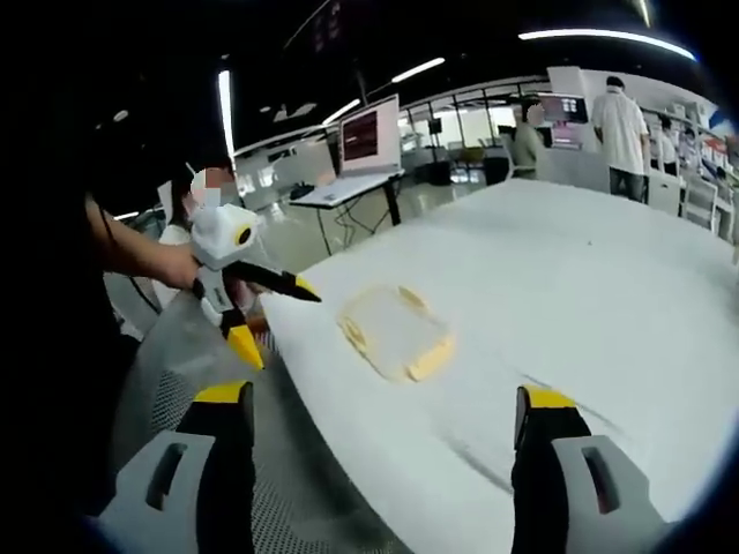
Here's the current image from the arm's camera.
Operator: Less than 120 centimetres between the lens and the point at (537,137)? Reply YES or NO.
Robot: NO.
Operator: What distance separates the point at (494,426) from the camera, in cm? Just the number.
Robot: 18.1
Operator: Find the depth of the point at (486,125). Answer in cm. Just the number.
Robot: 404.7
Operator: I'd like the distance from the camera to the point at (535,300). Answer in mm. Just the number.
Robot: 306
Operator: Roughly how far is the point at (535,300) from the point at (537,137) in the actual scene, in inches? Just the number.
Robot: 97.3
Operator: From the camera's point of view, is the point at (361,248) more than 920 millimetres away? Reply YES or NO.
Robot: NO.
